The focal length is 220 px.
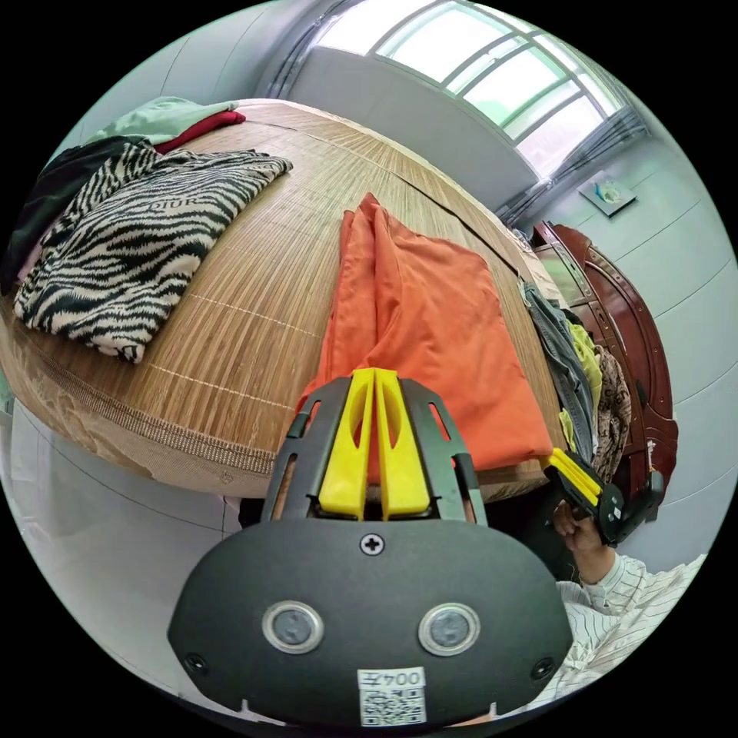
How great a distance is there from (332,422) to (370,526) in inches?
1.81

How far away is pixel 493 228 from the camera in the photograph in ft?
3.109

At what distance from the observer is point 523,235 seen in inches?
59.73

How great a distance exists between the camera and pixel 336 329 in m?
0.187

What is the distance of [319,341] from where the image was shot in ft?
0.619

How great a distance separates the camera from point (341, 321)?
0.194m

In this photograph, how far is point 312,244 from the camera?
0.228 metres

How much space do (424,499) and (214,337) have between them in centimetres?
17.5

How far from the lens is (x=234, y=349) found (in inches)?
5.81

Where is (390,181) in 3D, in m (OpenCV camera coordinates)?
(0.050, -0.538, 0.454)

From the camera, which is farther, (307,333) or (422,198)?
(422,198)

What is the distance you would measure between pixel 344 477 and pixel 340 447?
1.2cm

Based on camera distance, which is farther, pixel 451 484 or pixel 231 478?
pixel 231 478

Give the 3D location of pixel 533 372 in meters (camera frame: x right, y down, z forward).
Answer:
(0.402, -0.010, 0.452)

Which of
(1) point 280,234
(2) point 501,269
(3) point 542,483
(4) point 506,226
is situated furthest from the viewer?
(4) point 506,226

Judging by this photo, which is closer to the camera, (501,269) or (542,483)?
(542,483)

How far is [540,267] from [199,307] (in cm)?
193.7

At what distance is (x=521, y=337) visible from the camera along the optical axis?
48.3 centimetres

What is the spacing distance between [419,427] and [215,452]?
131 millimetres

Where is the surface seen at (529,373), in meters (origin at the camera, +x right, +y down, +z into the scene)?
(0.364, -0.007, 0.426)

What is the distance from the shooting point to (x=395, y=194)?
1.404 feet

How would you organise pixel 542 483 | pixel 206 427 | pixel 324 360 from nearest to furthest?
pixel 206 427 < pixel 324 360 < pixel 542 483
